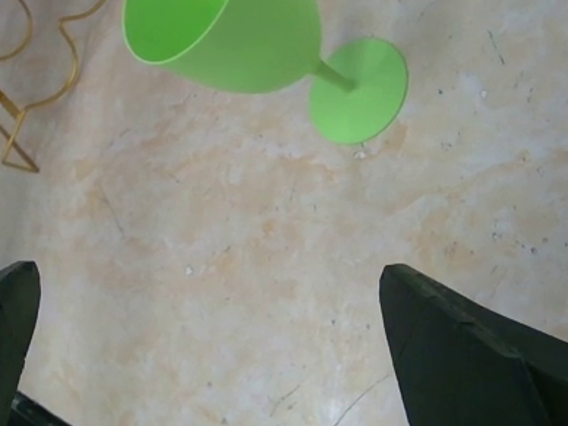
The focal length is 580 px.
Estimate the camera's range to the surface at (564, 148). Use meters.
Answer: Estimated at 0.310 m.
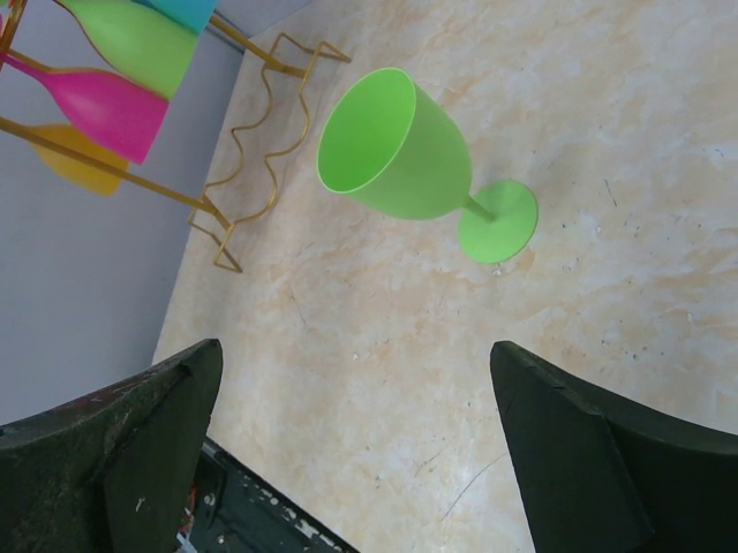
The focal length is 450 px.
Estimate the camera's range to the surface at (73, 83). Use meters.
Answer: Estimated at 0.468 m.
